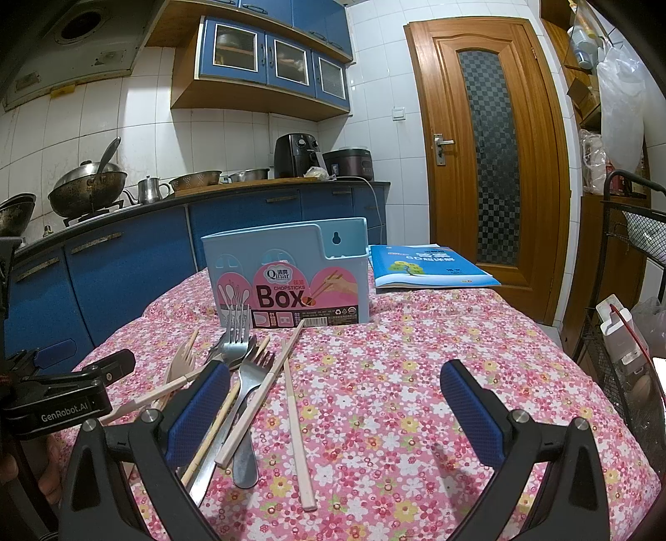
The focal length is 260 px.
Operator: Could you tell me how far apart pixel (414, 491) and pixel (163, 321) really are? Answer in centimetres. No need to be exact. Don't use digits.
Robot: forty centimetres
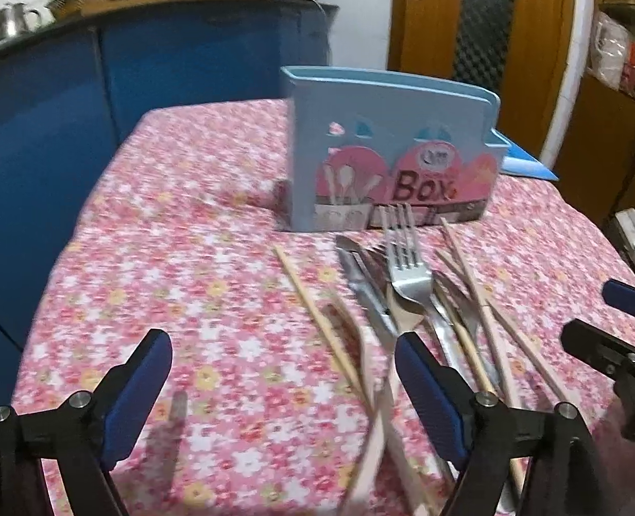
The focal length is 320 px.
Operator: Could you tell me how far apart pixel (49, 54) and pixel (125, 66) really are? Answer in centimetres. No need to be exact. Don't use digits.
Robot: seventeen centimetres
